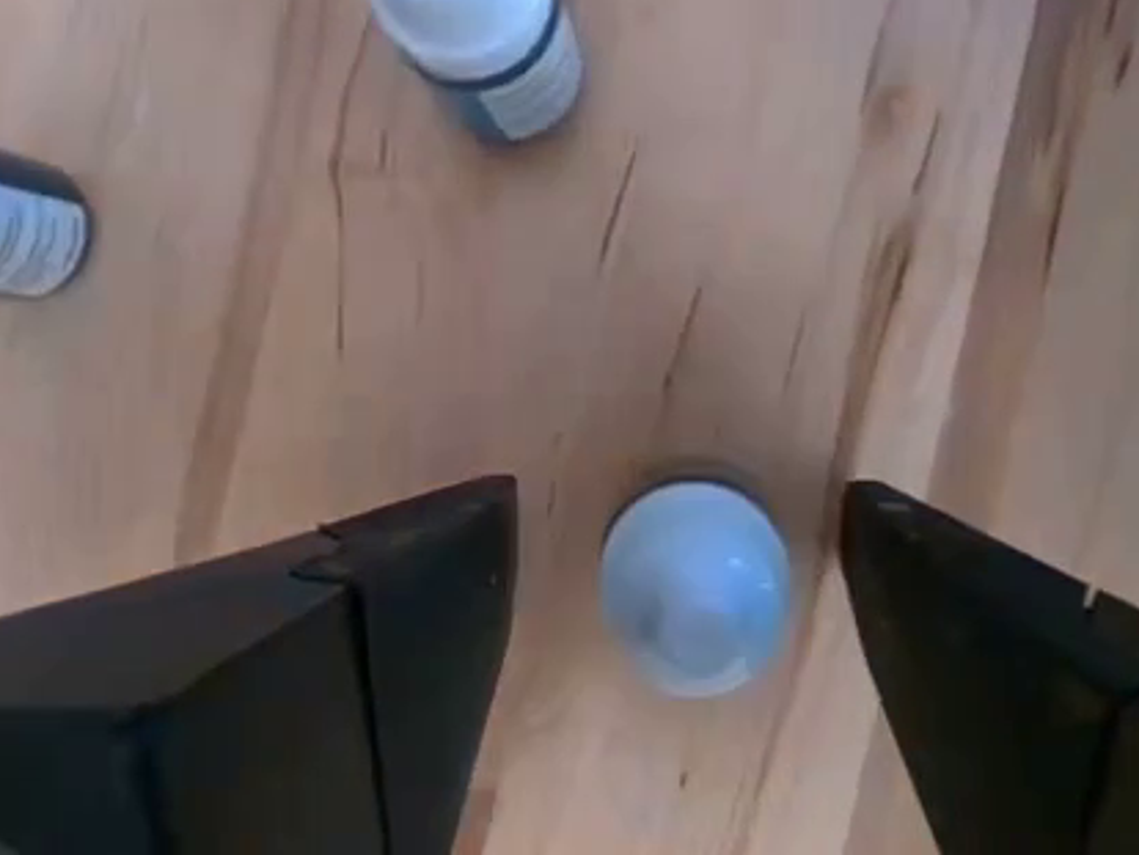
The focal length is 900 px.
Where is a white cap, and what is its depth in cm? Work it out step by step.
Location: (697, 581)
Endpoints: (696, 482), (696, 696)
Size in pixels = 696 - 482 = 214 px
Physical size ~ 2.2 cm
Distance = focal length * physical size / size in pixels = 900 * 2.2 / 214 = 9.3 cm
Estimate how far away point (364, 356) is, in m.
0.112
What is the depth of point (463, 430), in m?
0.111
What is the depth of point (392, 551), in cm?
7.7
